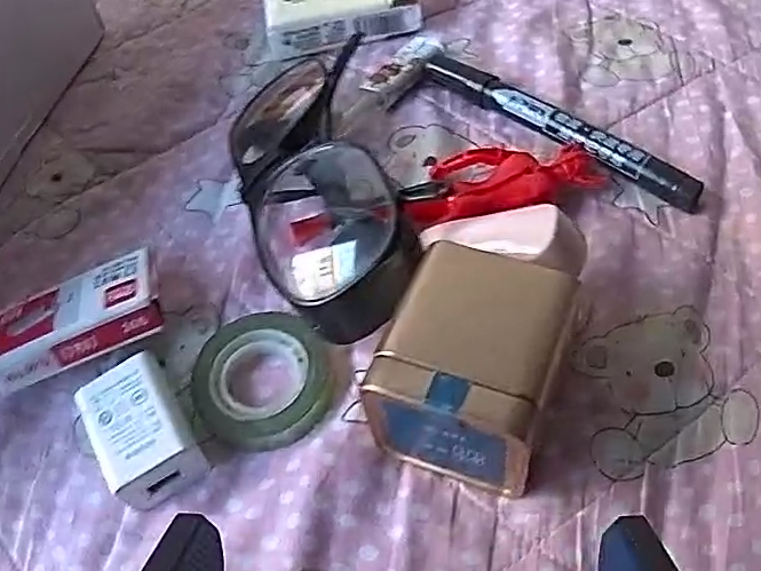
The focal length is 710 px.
(1) I'd like to know the distance between the black marker at (623, 158) and the gold tin at (457, 386). A rough figure will do. Say it as you would aloud.
Solution: five inches
(2) What would you say the width of the gold tin is? A rough figure will do. Say it as you would aloud.
Solution: two inches
(3) How wide does the hand have to open to take the tape roll? A rough figure will do. Say it as you would aloud.
Solution: two inches
(4) closest to cam between the gold tin and the tape roll?
Solution: the gold tin
(5) Say the depth of the black marker. A rough figure will do. Say it as you would aloud.
Solution: ten inches
